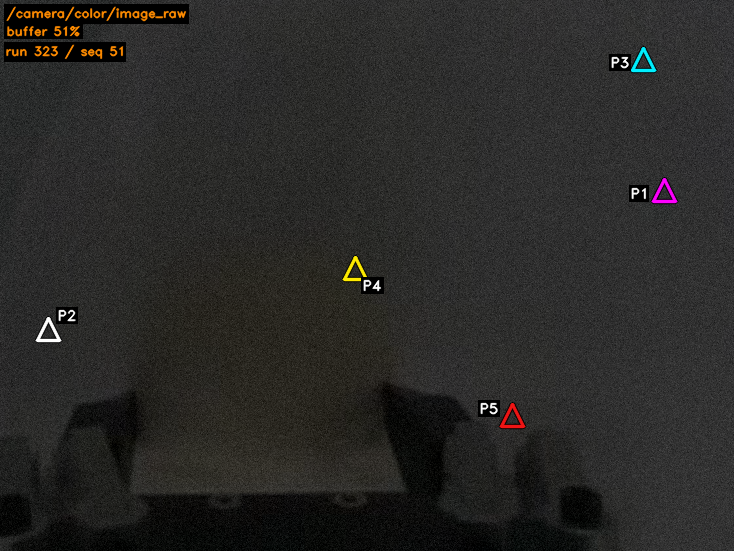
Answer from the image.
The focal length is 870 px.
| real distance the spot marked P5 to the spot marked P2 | 6 inches |
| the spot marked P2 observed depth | 9 inches |
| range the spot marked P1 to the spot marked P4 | 4 inches |
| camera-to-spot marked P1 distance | 11 inches |
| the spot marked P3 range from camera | 10 inches |
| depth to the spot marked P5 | 11 inches |
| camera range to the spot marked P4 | 10 inches |
